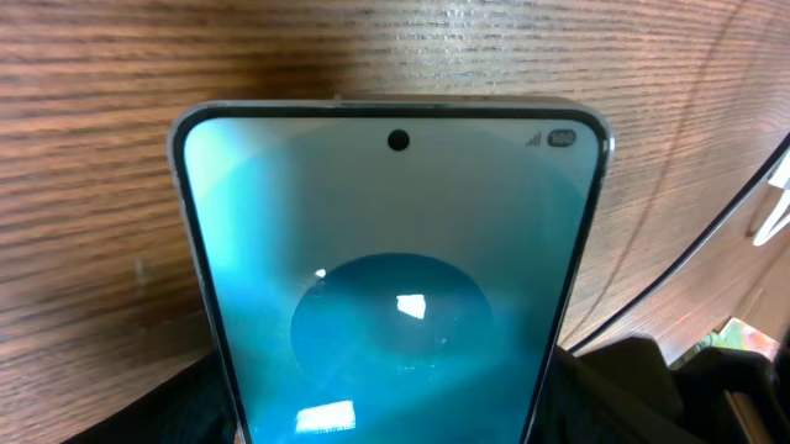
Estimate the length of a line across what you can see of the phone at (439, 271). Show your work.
Physical span ≈ 6.5 cm
Opposite edges: (199, 271), (574, 271)
Apparent span = 574 − 199 = 375 px
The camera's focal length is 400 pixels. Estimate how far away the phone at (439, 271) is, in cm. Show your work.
Distance from the camera = focal length × physical span / apparent span = 400 × 6.5 / 375 = 6.9 cm
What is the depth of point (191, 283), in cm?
8.1
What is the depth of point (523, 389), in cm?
8.5
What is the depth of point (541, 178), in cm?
6.3
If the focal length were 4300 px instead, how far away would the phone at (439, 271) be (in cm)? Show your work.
Distance from the camera = focal length × physical span / apparent span = 4300 × 6.5 / 375 = 74.5 cm
